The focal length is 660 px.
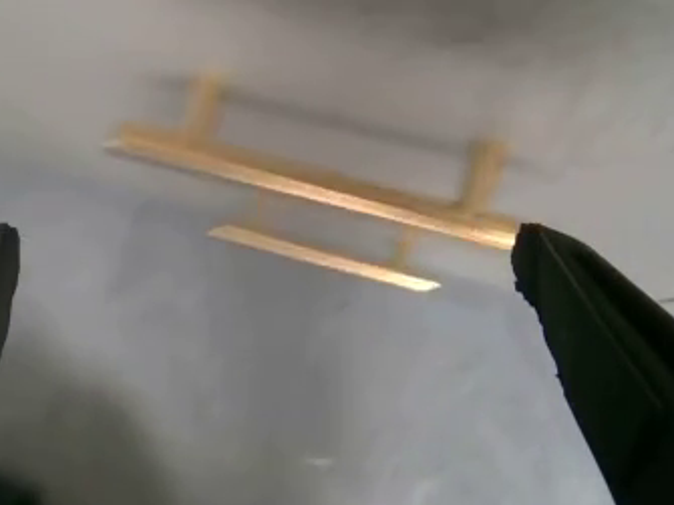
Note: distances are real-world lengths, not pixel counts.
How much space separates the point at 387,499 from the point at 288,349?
0.527 ft

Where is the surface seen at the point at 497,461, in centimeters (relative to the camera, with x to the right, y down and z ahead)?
(14.1, 18.8, 62.5)

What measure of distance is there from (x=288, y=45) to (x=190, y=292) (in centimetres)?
45.7

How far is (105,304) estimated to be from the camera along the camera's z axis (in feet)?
2.023

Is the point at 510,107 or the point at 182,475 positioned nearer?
the point at 510,107

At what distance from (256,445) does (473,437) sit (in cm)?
19.7

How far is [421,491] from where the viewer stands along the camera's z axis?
614 mm

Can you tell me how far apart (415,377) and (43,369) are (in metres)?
0.355

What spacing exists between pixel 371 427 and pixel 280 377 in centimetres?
9.4

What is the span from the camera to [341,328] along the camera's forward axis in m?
0.632

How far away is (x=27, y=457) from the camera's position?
0.598m

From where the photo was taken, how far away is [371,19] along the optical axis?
0.174 metres

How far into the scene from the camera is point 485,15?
165 mm

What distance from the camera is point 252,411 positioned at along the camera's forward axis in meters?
0.612

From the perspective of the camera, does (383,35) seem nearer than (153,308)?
Yes

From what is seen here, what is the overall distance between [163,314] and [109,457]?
5.75 inches

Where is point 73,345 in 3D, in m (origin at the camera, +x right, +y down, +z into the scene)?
(-0.254, 0.090, 0.610)

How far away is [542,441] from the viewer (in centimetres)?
63.2

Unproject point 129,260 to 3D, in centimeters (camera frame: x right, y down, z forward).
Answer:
(-20.2, 0.8, 62.3)

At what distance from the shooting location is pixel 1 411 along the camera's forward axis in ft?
1.979

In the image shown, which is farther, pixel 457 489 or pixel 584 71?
pixel 457 489
